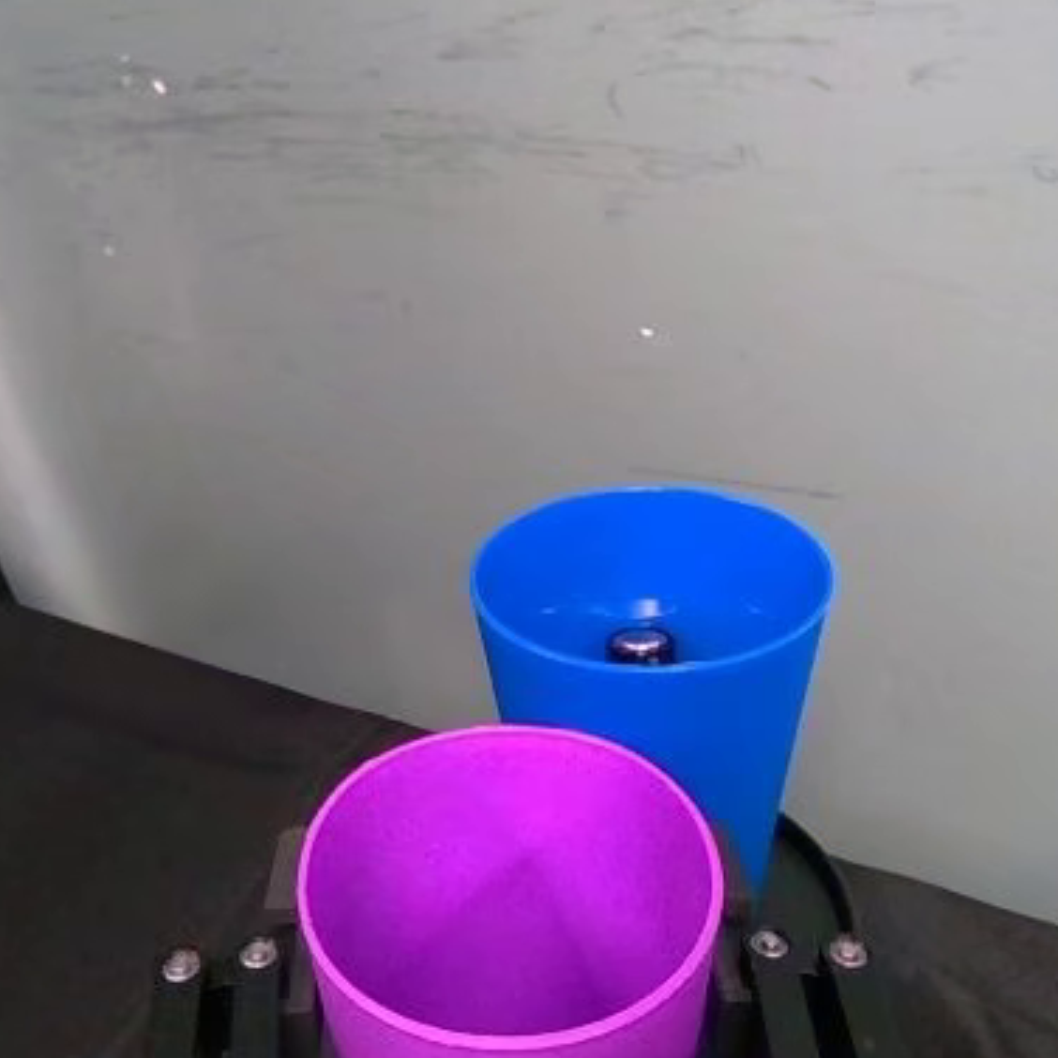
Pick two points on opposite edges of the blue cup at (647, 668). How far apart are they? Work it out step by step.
True span ≈ 6.0 cm
Opposite edges: (481, 629), (801, 705)
Apparent span = √((801 - 481)² + (705 - 629)²) = 329 px
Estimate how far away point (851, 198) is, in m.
0.53
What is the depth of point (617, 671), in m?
0.19
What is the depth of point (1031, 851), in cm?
67.7
